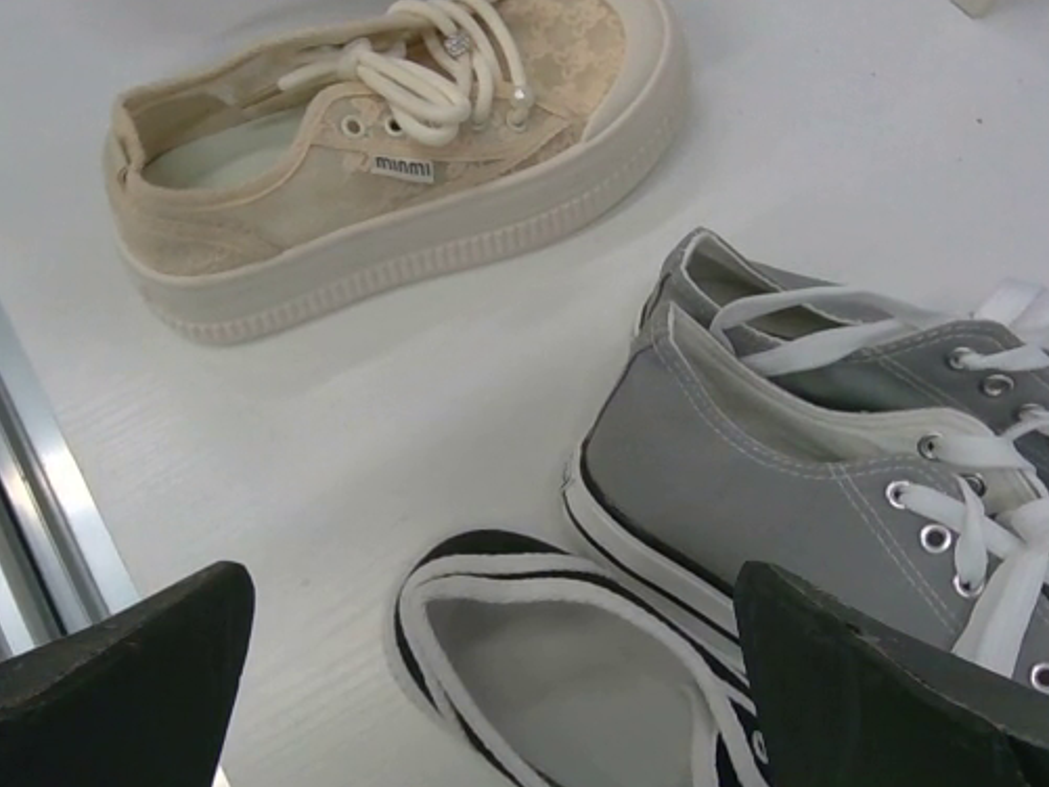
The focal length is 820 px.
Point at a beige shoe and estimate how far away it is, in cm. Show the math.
Position in the image: (350, 162)
Opposite edges: (120, 235), (684, 54)
Apparent span = sqrt((684 - 120)^2 + (235 - 54)^2) = 592 px
Actual span ≈ 23.0 cm
Distance = focal length * actual span / apparent span = 820 * 23.0 / 592 = 31.9 cm
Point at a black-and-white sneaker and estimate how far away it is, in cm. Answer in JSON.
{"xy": [606, 710], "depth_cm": 29.9}
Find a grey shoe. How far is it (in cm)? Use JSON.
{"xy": [913, 511], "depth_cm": 24.2}
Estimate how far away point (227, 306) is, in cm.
32.4
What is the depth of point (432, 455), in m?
0.33
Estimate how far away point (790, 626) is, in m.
0.12
